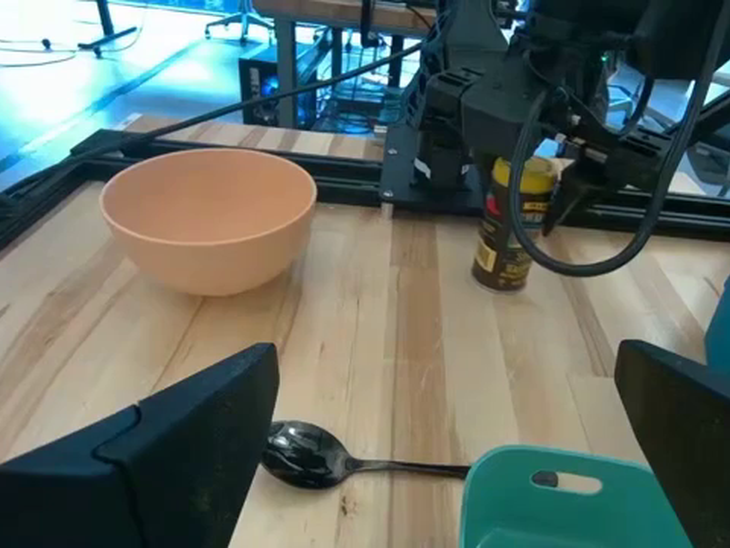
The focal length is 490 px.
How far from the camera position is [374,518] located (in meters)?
0.254

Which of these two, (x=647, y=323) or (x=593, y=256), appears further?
(x=593, y=256)

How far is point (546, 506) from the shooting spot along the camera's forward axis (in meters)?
0.231

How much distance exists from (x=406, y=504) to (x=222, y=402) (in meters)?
0.210

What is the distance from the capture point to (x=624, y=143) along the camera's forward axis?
0.295 metres

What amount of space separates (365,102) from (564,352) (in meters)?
2.691

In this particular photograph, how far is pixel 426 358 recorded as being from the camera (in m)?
0.348

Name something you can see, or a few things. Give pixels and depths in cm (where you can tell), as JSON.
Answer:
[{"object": "teal container", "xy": [560, 503], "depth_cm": 22.9}, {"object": "seasoning jar", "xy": [507, 229]}]

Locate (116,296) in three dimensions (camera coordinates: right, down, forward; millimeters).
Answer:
(-185, 17, 386)

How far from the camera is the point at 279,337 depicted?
35.9 centimetres

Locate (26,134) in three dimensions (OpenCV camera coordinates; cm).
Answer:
(-173.7, -71.8, 269.9)

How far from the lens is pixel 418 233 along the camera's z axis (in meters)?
0.482

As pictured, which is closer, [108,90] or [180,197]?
[180,197]

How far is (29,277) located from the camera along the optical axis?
0.397 m

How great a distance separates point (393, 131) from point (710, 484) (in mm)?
583

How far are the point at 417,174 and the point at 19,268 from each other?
0.357 meters

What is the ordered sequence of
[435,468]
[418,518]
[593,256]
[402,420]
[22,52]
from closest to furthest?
1. [418,518]
2. [435,468]
3. [402,420]
4. [593,256]
5. [22,52]

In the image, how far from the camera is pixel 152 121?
66.1 cm
